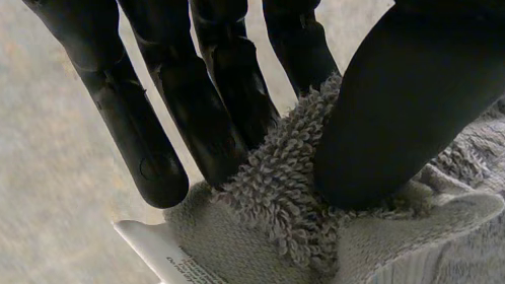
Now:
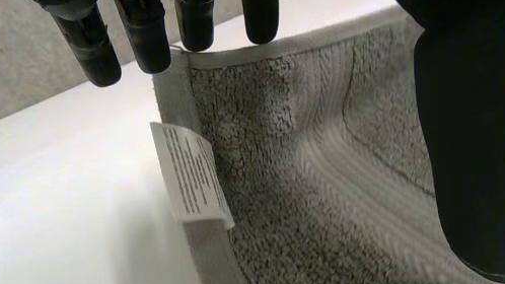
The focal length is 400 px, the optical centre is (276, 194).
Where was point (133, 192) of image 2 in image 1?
out of view
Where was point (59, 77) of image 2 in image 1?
[146, 280]
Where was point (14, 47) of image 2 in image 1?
[119, 266]
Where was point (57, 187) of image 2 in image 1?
out of view
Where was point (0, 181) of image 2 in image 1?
out of view
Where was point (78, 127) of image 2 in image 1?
out of view
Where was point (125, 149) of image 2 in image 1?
out of view
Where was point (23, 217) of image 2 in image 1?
out of view
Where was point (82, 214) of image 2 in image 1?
out of view
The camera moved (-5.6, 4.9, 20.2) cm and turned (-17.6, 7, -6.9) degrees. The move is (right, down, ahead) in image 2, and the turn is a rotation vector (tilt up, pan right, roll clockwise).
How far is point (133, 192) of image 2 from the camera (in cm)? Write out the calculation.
Same point in image 1: out of view, so can't triangulate
Estimated depth: about 26.7 cm
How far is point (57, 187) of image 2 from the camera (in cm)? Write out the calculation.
Same point in image 1: out of view, so can't triangulate
Estimated depth: about 30.3 cm
